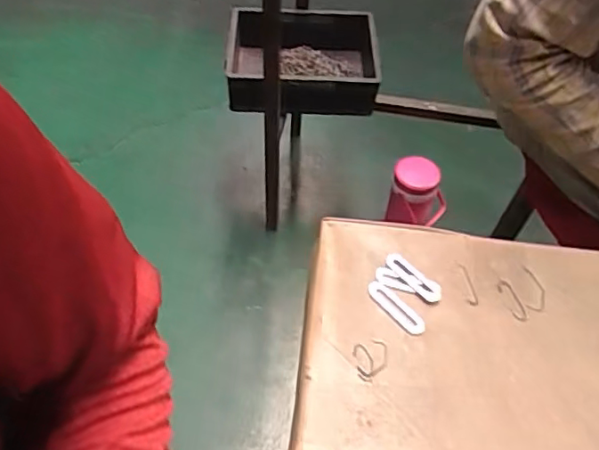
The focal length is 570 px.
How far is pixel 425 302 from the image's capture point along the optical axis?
1.613ft

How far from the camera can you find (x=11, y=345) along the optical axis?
0.226 metres

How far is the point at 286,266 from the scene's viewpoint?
1465mm

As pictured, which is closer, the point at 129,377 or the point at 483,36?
the point at 129,377

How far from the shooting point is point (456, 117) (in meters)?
1.389

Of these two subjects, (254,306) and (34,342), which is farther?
(254,306)

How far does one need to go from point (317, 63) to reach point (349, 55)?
10.2 cm

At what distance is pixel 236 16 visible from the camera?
4.346 feet

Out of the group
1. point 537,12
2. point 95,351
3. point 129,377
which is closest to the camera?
point 95,351

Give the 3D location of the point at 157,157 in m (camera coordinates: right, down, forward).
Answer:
(-0.421, -0.203, 1.650)

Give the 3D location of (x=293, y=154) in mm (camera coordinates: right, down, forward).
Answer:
(-21, -223, 1756)

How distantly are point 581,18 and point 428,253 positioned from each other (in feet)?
0.766

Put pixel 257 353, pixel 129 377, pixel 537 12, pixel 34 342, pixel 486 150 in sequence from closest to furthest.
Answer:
1. pixel 34 342
2. pixel 129 377
3. pixel 537 12
4. pixel 257 353
5. pixel 486 150

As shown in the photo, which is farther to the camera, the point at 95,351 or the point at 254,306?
the point at 254,306

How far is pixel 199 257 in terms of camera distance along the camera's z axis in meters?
1.457

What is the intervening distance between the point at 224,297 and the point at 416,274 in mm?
949

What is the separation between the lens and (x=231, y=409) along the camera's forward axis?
1.236 meters

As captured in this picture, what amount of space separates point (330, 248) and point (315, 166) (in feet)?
4.056

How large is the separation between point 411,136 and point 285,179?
412 mm

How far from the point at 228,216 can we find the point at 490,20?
44.77 inches

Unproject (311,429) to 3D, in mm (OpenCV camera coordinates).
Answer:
(8, 144, 421)

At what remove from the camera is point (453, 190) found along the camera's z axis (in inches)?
72.95

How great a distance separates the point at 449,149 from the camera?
173.8 cm
